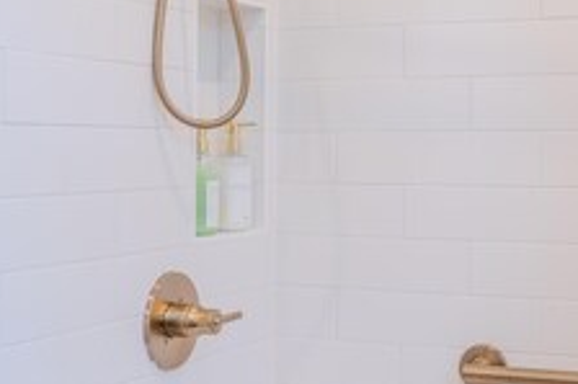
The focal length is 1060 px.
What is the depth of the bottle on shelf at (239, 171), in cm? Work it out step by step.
Endpoints: (239, 124), (236, 231)
Actual size: about 19.5 cm
Size in the image = sqrt((239 - 236)^2 + (231 - 124)^2) = 107 px
Depth = focal length * actual size / size in the image = 1060 * 19.5 / 107 = 193.2 cm
